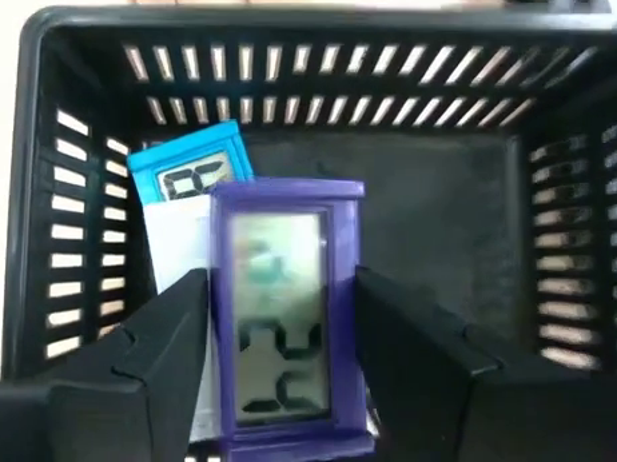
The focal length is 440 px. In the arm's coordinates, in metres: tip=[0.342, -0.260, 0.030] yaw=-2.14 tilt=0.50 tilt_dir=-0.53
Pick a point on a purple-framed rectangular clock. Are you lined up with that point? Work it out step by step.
Purple-framed rectangular clock: at (286, 314)
Where the gripper would land: (288, 294)
Offset right in the picture ~ -0.002 m
Offset up in the picture ~ -0.005 m
Picture right, in the arm's axes = (cos(yaw), sin(yaw)) = (cos(-2.14), sin(-2.14)) = (-0.539, -0.842)
Picture up, in the arm's axes = (-sin(yaw), cos(yaw)) = (0.842, -0.539)
Move = offset right * picture right + offset up * picture up = -0.002 * (-0.539, -0.842) + (-0.005) * (0.842, -0.539) = (-0.003, 0.004) m
Target = tip + move = (0.342, -0.260) + (-0.003, 0.004) = (0.339, -0.256) m
Distance to move = sqrt((-0.003)**2 + 0.004**2) = 0.005 m
Lined up (within 0.02 m)? 0.005 < 0.02, so yes
